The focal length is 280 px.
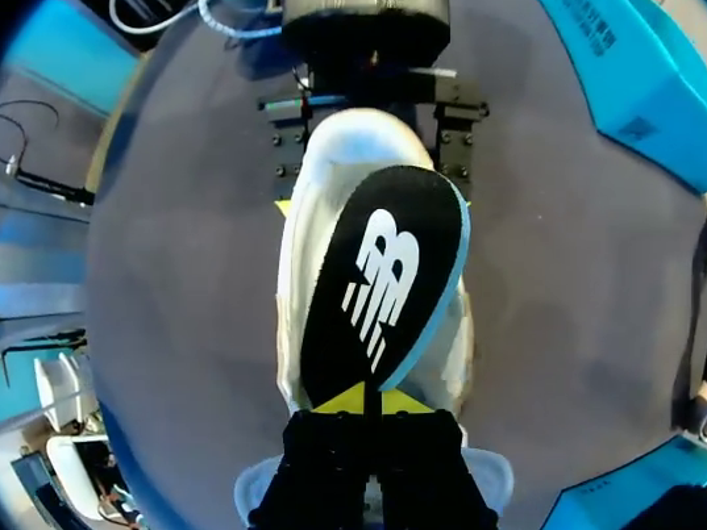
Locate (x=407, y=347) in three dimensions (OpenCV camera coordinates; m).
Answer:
(0.018, 0.028, 0.090)

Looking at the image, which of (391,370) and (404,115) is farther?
(404,115)

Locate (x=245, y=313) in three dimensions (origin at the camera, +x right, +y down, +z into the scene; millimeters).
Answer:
(-91, 40, 219)

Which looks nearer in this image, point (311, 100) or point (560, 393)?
point (311, 100)

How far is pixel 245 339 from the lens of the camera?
0.217 metres

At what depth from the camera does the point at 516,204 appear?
19.7 centimetres

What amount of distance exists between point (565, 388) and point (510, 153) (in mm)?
220

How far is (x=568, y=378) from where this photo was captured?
18.0 centimetres

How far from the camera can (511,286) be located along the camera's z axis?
0.194m

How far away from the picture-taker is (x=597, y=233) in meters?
0.184

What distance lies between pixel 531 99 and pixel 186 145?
1.182 ft

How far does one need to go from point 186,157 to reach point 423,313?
11.20 inches

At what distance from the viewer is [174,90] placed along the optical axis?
255 mm

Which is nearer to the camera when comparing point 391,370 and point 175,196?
point 391,370

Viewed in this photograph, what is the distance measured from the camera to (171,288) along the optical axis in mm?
231

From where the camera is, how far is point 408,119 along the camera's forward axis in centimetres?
21.3

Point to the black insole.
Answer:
[382,282]

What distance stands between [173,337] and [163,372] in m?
0.047
